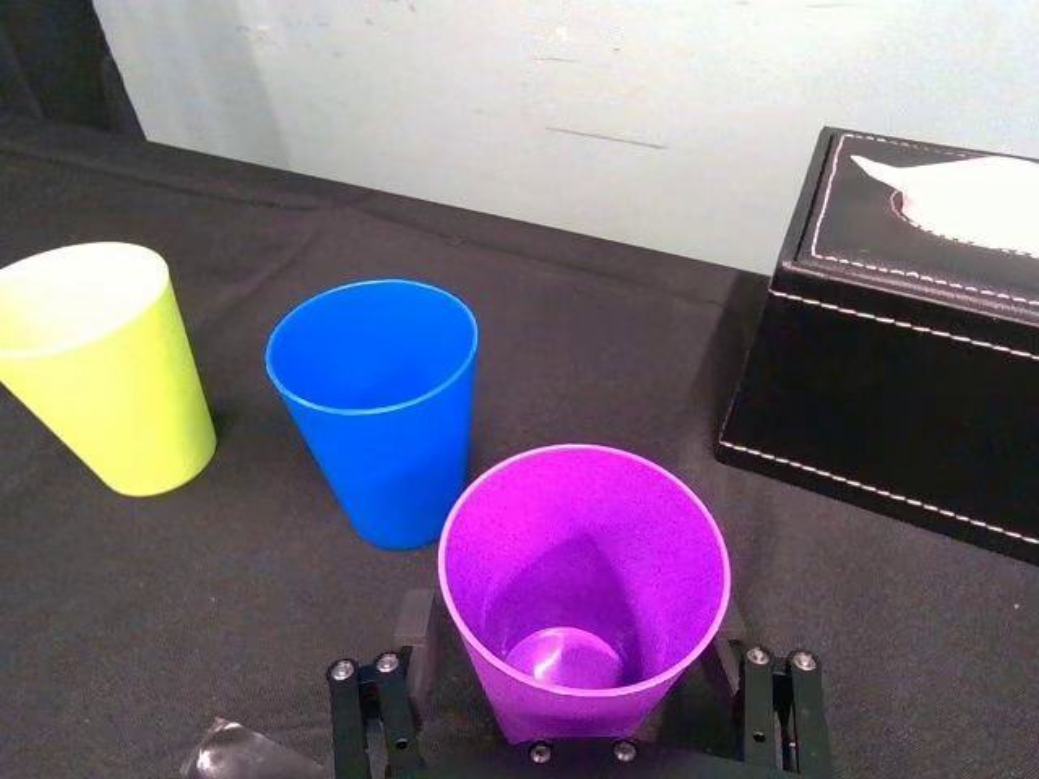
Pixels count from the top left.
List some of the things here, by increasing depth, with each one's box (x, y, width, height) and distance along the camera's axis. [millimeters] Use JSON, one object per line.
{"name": "yellow plastic cup", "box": [0, 242, 216, 255], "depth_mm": 193}
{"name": "black leather tissue box", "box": [716, 128, 323, 435], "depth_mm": 206}
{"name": "white tissue", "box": [852, 156, 187, 100], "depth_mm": 219}
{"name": "blue plastic cup", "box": [266, 279, 213, 270], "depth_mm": 237}

